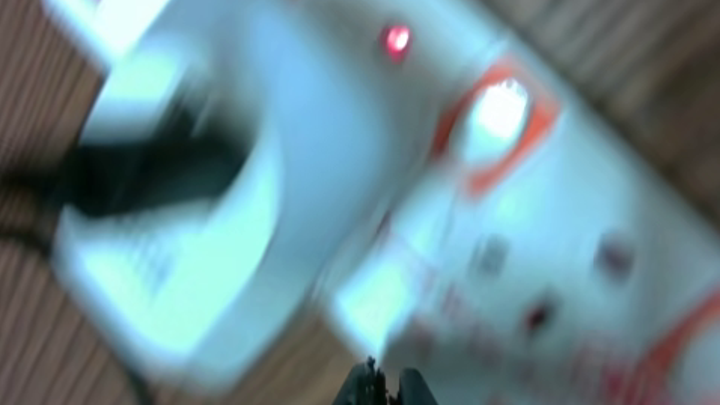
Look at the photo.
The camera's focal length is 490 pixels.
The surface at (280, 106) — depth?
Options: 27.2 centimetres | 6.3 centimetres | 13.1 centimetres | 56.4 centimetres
6.3 centimetres
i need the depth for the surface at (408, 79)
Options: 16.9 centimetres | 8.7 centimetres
8.7 centimetres
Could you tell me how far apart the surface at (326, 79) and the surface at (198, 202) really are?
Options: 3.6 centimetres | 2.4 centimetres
2.4 centimetres
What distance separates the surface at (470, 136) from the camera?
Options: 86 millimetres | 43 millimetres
86 millimetres
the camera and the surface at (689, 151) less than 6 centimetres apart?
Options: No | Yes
No
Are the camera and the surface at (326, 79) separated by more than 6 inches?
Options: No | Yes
No
